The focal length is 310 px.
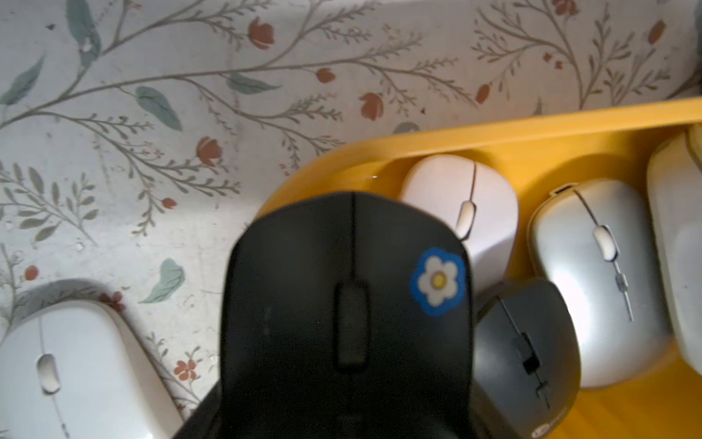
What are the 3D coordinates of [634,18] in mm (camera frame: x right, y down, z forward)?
(128, -86, 144)

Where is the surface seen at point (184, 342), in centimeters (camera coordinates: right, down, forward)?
(-8.7, 6.0, 16.1)

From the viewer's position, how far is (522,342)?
0.12 m

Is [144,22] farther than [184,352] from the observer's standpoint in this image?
No

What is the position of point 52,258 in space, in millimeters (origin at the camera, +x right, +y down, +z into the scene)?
(-143, 17, 144)

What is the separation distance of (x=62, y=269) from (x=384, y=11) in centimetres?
18.7

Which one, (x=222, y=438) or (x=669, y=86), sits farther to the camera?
(x=669, y=86)

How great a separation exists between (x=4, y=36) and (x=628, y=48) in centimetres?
27.1

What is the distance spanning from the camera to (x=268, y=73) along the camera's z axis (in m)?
0.13

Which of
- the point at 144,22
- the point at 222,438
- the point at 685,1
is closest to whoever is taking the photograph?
the point at 222,438

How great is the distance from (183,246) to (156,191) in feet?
0.09

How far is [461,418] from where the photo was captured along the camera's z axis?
63 mm

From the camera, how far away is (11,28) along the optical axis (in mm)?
119

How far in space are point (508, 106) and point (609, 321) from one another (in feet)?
0.31

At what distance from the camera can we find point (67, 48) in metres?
0.12

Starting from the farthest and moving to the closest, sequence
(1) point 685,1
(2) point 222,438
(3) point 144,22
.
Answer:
(1) point 685,1
(3) point 144,22
(2) point 222,438

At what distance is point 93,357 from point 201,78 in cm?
12.5

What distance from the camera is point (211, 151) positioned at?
139 mm

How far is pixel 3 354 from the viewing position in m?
0.14

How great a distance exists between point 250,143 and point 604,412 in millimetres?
219

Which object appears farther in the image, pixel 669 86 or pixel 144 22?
pixel 669 86

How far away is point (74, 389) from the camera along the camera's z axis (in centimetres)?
13.4

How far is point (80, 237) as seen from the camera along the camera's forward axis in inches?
5.61
